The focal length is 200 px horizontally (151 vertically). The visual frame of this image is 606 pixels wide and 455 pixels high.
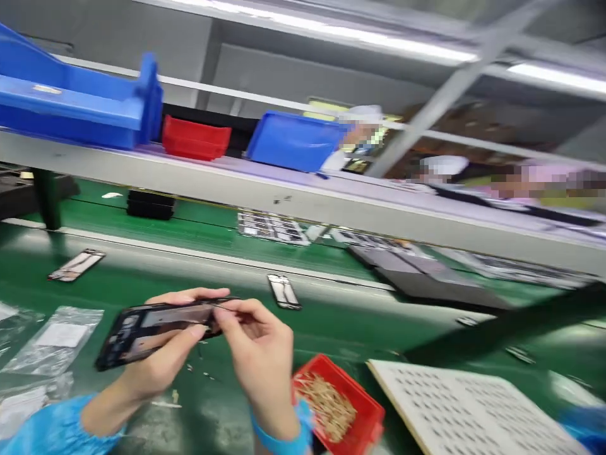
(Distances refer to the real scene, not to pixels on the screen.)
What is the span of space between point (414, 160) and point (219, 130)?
369.1cm

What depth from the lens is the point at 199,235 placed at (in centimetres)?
81.7

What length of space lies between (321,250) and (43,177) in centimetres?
120.8

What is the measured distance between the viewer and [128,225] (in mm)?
634

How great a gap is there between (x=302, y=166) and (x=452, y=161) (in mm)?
1474

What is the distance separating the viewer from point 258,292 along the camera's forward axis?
647 millimetres

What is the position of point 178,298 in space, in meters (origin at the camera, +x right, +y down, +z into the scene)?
(-0.113, 0.096, 0.167)

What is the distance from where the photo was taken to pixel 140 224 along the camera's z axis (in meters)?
0.677

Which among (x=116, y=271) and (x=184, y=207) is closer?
(x=116, y=271)

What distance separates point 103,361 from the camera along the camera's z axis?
0.115 metres

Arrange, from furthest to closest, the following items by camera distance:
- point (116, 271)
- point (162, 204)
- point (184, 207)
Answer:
point (184, 207) → point (162, 204) → point (116, 271)

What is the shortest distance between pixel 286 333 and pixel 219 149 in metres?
0.358

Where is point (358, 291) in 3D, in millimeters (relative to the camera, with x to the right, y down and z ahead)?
(189, 326, 946)

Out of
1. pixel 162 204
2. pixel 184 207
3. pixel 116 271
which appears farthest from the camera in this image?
pixel 184 207

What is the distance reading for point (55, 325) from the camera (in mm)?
231

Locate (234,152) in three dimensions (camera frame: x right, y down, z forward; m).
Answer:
(-0.174, -0.283, 0.534)

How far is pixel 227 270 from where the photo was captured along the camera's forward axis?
0.674m

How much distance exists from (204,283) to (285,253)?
47.2 centimetres

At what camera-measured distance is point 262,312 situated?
250 mm

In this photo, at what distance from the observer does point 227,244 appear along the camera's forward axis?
2.800 feet

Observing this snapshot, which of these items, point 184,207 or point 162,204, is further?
point 184,207

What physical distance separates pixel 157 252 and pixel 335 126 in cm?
71.2
